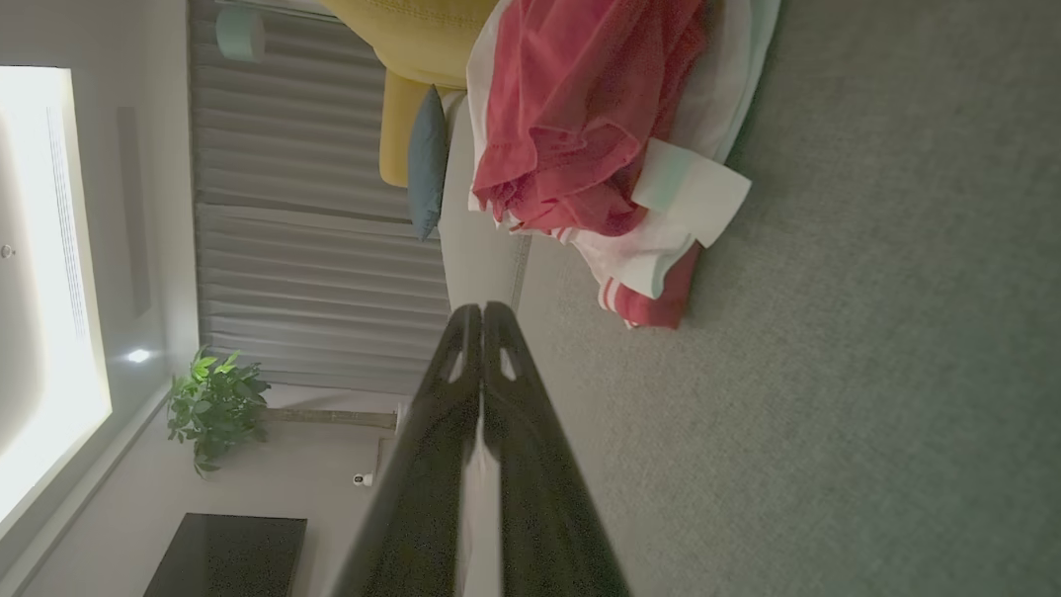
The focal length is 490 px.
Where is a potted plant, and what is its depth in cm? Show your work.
Pixel: (215, 402)
Edge pixels: (191, 365), (241, 443)
Size in the image = √((241 − 191)² + (443 − 365)²) = 93 px
Physical size ≈ 69.4 cm
Depth = focal length × physical size ÷ size in the image = 490 × 69.4 ÷ 93 = 365.7 cm
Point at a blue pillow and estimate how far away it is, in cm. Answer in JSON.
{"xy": [426, 150], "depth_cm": 177.0}
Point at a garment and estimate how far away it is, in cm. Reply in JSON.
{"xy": [602, 35], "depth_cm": 15.7}
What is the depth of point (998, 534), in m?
0.097
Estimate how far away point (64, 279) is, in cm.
266.3
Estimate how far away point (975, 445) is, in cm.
10.2
